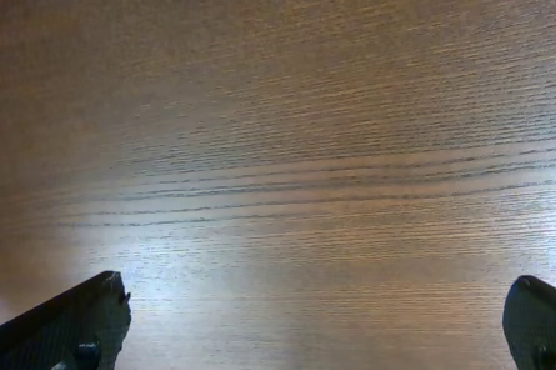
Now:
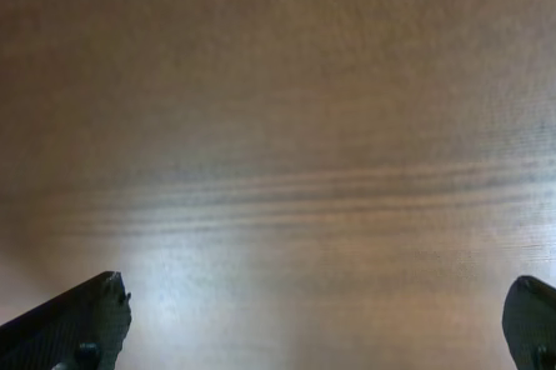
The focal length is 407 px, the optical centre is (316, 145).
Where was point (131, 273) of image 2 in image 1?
[126, 264]
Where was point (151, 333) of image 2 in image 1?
[148, 324]
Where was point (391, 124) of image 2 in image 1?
[388, 112]
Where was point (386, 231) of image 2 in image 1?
[383, 221]
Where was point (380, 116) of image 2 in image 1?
[377, 104]
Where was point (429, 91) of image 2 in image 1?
[426, 78]
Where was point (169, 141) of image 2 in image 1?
[163, 131]
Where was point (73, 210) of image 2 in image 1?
[67, 201]
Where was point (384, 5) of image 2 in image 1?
out of view
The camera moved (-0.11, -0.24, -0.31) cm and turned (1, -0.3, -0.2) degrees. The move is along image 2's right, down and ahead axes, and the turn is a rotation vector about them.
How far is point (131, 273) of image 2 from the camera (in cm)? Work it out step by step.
Match in image 1: (126, 264)
Lens distortion: small
With the camera's turn undone = (126, 264) rotated by (-1, 0.3, 0.2) degrees = (127, 271)
Disparity in x = 127 - 131 = -4 px, too small to triangulate
Depth ≈ 31.8 cm
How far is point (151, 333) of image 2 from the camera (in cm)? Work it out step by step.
Match in image 1: (148, 324)
Lens distortion: small
With the camera's turn undone = (148, 324) rotated by (-1, 0.3, 0.2) degrees = (149, 332)
Disparity in x = 149 - 151 = -2 px, too small to triangulate
Depth ≈ 33.8 cm
